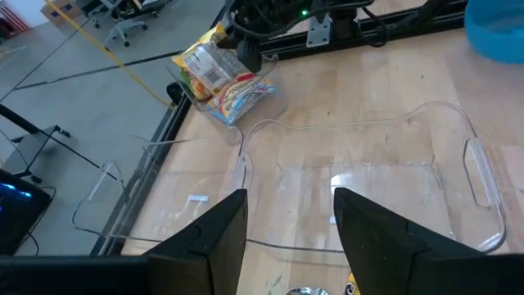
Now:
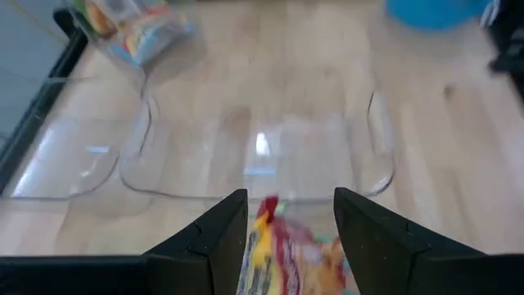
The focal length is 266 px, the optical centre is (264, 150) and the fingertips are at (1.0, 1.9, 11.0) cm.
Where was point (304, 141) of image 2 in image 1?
[390, 188]
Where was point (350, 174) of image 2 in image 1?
[448, 226]
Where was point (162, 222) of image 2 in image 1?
[254, 269]
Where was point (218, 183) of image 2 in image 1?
[305, 232]
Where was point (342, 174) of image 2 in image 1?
[439, 225]
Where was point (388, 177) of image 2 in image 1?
[501, 232]
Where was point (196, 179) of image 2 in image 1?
[284, 227]
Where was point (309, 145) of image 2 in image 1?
[396, 192]
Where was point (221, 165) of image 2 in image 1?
[307, 214]
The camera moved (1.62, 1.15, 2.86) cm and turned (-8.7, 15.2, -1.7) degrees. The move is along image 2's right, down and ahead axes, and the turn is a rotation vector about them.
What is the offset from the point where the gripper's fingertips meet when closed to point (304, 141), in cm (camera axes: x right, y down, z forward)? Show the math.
Same point in image 1: (390, 188)
Lens distortion: small
With the camera's turn undone = (390, 188) rotated by (8.7, -15.2, 1.7) degrees = (310, 148)
Parallax in y = 148 - 141 = 7 px, too small to triangulate
Estimated depth ≈ 36.3 cm
Right of the camera = (x - centre x) · depth / focal length = (304 - 264) · 36.3 / 266 = 5.5 cm
Down from the camera = (y - centre y) · depth / focal length = (141 - 150) · 36.3 / 266 = -1.2 cm
From the fingertips = (right, down, depth) - fingertips = (5.5, -1.2, 36.3) - (1.0, 1.9, 11.0) = (4.5, -3.1, 25.3) cm
Is that point where the fingertips would close? no
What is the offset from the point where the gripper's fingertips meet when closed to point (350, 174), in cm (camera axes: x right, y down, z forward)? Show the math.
Same point in image 1: (448, 226)
Lens distortion: small
With the camera's turn undone = (448, 226) rotated by (8.7, -15.2, 1.7) degrees = (353, 181)
Parallax in y = 181 - 174 = 7 px, too small to triangulate
Estimated depth ≈ 33.3 cm
Right of the camera = (x - centre x) · depth / focal length = (350 - 264) · 33.3 / 266 = 10.8 cm
Down from the camera = (y - centre y) · depth / focal length = (174 - 150) · 33.3 / 266 = 3.0 cm
From the fingertips = (right, down, depth) - fingertips = (10.8, 3.0, 33.3) - (1.0, 1.9, 11.0) = (9.8, 1.1, 22.3) cm
Is that point where the fingertips would close? no
